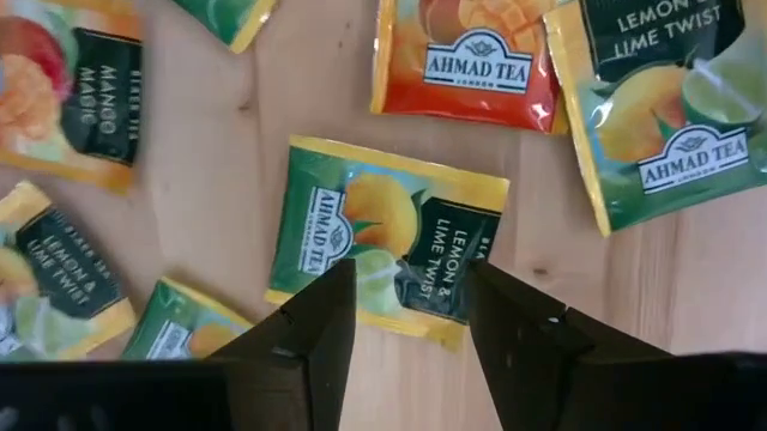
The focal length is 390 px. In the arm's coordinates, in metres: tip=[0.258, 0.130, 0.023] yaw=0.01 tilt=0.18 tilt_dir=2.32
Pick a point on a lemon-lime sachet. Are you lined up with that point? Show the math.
Lemon-lime sachet: pixel (386, 243)
Going straight down, the gripper lands at: (422, 246)
Error right in the picture: about -0.013 m
Error up in the picture: about 0.000 m
Picture right, in the arm's axes = (cos(yaw), sin(yaw)) = (cos(0.01), sin(0.01)) = (1.000, 0.010)
Picture up, in the arm's axes = (-sin(yaw), cos(yaw)) = (-0.010, 1.000)
Move = error right * picture right + error up * picture up = -0.013 * (1.000, 0.010) + 0.000 * (-0.010, 1.000) = (-0.013, 0.000) m
Target = tip + move = (0.258, 0.130) + (-0.013, 0.000) = (0.245, 0.130) m
Length of the move = sqrt((-0.013)^2 + 0.000^2) = 0.013 m
Lined up (within 0.02 m)? 0.013 < 0.02, so yes
